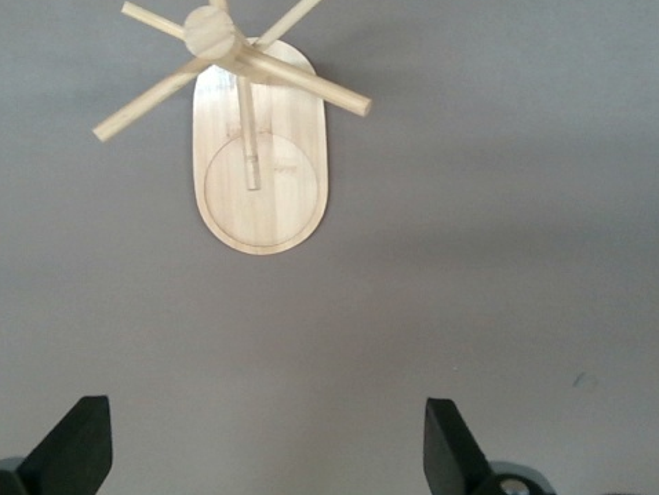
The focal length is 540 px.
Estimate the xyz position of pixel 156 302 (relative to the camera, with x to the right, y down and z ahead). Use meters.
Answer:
(-0.193, 0.061, 0.586)

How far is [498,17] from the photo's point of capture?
52.8 centimetres

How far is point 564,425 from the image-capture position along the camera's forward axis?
65.2 cm

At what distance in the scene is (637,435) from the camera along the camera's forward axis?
66.0cm

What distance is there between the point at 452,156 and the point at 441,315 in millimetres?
176

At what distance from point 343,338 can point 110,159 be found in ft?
1.047

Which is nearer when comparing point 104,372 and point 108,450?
point 108,450

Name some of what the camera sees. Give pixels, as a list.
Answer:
- rack (261, 175)

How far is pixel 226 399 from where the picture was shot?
62.2 cm

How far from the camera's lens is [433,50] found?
0.533 meters

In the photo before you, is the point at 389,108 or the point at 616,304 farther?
the point at 616,304

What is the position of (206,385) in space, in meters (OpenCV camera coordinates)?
(-0.143, 0.159, 0.616)

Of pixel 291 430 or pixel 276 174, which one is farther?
pixel 291 430

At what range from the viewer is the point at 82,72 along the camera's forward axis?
51.9 cm

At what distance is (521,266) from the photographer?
1.960 feet

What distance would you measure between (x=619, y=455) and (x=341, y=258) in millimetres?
420

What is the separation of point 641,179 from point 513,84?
175 millimetres

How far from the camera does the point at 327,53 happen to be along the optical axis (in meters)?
0.528
